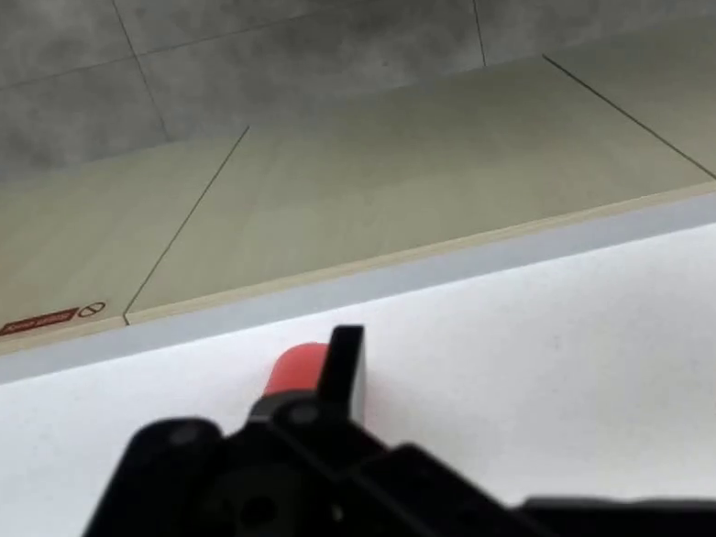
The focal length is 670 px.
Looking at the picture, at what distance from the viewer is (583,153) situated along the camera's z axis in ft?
2.065

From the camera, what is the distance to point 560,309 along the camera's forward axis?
43.9cm

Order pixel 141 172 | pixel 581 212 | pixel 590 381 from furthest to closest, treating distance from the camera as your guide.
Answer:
pixel 141 172 > pixel 581 212 > pixel 590 381

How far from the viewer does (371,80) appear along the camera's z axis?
1.127m

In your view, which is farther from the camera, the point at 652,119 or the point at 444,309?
the point at 652,119

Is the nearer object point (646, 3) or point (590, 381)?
point (590, 381)

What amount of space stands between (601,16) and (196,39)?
25.74 inches

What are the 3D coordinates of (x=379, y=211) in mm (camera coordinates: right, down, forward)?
(20, -53, 625)

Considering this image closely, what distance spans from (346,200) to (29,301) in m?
0.302

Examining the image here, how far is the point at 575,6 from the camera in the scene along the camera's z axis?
3.486 feet

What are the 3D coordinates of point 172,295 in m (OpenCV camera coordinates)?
(-0.149, 0.022, 0.565)

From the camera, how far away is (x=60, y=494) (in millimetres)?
516

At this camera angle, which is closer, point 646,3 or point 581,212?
point 581,212

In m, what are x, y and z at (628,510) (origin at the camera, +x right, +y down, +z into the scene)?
(0.039, 0.035, 0.092)

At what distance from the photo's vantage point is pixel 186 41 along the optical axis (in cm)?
111.5

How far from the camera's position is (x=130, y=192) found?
0.913 metres

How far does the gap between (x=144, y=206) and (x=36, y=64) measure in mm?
479

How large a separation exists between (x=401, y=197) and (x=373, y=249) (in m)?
0.113

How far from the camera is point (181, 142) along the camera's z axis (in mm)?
1135

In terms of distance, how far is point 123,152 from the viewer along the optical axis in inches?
47.34

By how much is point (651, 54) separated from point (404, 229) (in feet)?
1.874

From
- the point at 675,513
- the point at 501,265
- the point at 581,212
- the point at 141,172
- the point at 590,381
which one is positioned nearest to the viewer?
the point at 675,513

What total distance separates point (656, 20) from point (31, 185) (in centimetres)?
102.5
